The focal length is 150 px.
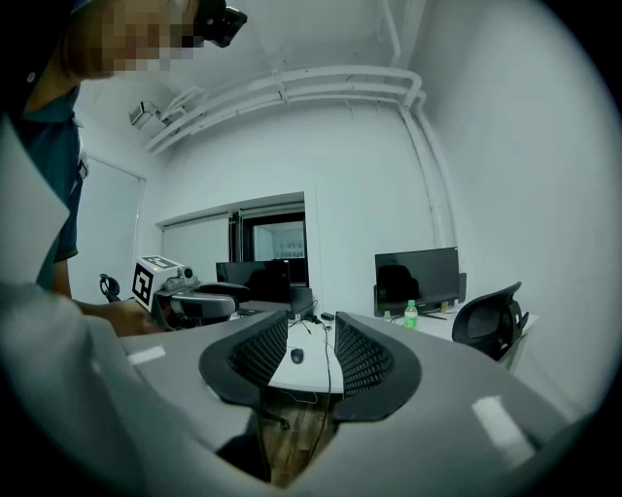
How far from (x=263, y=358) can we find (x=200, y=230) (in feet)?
6.278

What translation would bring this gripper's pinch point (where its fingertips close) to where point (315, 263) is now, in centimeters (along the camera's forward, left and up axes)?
(101.4, -4.0, -8.3)

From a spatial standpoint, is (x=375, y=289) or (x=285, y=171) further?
(x=285, y=171)

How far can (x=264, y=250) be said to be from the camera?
4.823 ft

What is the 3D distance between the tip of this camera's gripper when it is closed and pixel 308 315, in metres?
1.024

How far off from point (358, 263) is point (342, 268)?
12.6 centimetres

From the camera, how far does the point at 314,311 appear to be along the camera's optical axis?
1.086m

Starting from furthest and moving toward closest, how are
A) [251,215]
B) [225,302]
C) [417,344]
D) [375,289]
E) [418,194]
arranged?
[251,215] → [418,194] → [375,289] → [225,302] → [417,344]

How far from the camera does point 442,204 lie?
100.8cm

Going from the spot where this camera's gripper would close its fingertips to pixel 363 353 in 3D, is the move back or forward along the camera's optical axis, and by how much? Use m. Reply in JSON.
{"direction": "back", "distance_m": 0.037}

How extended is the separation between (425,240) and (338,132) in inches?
49.21

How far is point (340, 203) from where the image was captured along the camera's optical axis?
1.142 m

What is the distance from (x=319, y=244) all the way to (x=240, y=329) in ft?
3.538

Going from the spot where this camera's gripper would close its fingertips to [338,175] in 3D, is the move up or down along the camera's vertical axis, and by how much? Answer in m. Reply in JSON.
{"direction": "up", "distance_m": 0.651}

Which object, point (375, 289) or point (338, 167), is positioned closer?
point (375, 289)

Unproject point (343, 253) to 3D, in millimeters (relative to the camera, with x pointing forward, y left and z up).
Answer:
(1113, -250, -61)

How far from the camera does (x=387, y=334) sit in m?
0.068

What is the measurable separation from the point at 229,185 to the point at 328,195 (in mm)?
979

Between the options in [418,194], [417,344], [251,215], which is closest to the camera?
[417,344]

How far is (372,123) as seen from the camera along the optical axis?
1153 mm

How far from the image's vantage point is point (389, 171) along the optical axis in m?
1.106

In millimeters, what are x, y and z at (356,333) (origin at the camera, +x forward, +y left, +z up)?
(79, -27, -53)

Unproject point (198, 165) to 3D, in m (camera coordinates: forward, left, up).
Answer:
(1.415, 1.383, 0.992)

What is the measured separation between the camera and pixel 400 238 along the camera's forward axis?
41.86 inches

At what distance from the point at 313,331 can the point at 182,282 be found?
838 mm

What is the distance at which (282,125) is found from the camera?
4.206ft
